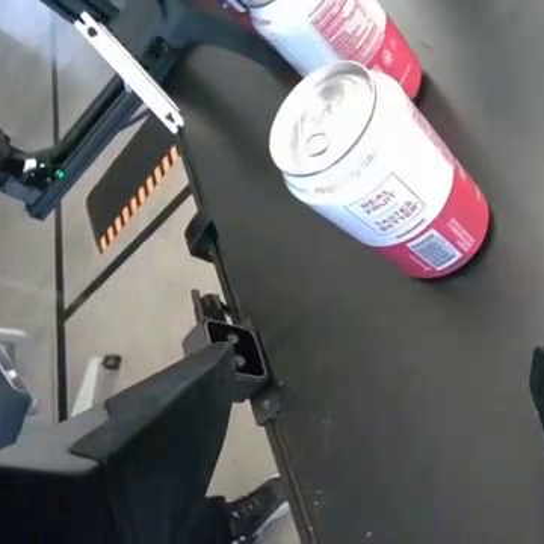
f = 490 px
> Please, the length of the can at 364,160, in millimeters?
Approx. 127 mm.
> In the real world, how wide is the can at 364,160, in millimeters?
Approx. 61 mm.
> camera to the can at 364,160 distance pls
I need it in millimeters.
Approx. 196 mm.
